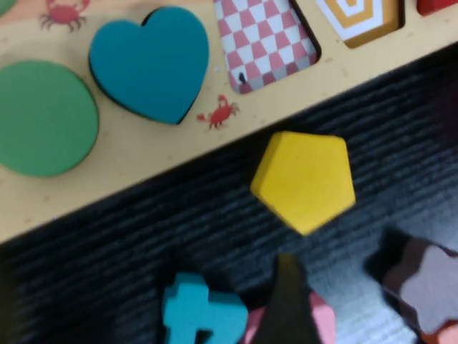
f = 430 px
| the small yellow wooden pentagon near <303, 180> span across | 1.3 inches |
